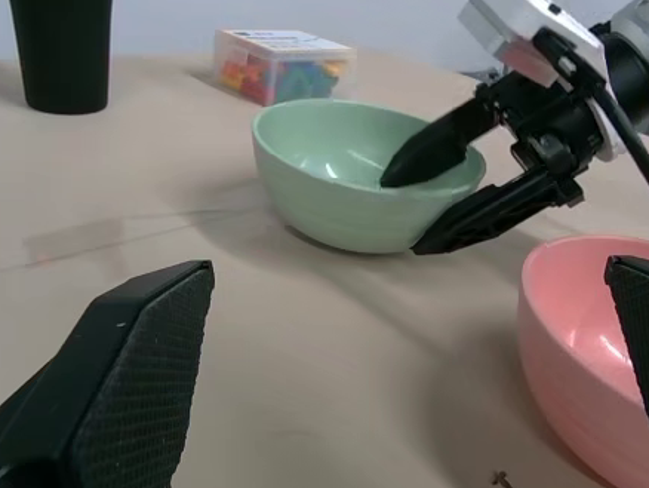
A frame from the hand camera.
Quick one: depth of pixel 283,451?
Maybe 21.1 cm.
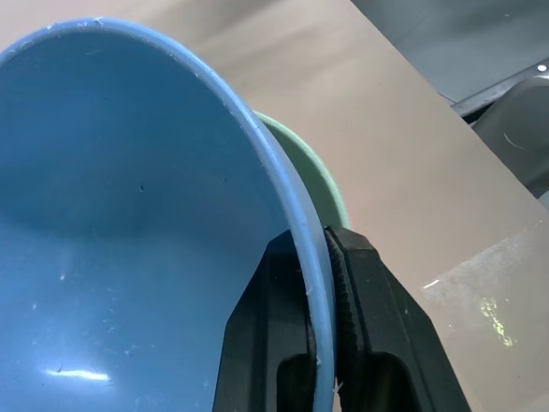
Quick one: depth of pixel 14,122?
Maybe 11.7 cm.
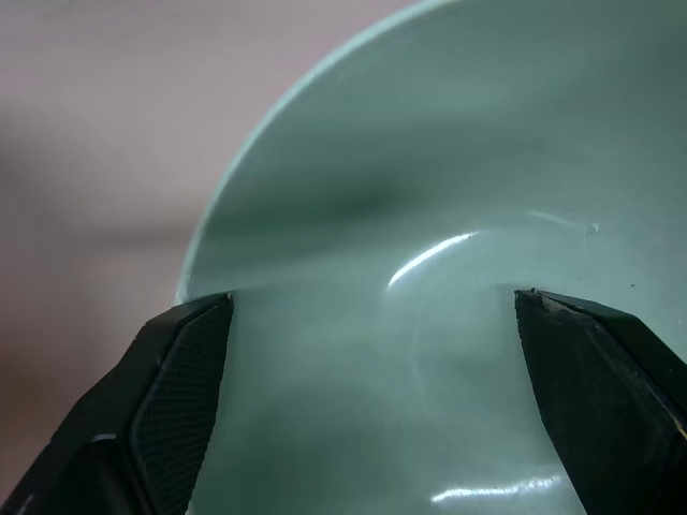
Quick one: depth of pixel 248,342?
Maybe 10.3 cm.
